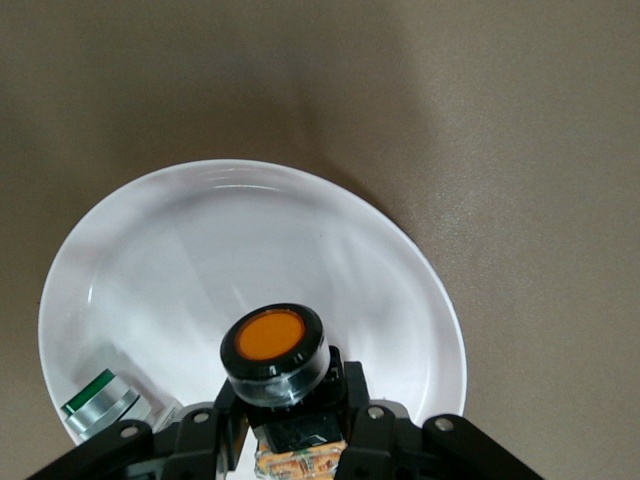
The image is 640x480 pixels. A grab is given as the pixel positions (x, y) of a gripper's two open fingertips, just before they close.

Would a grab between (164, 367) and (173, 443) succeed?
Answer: Yes

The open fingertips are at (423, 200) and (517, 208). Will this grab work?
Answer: No

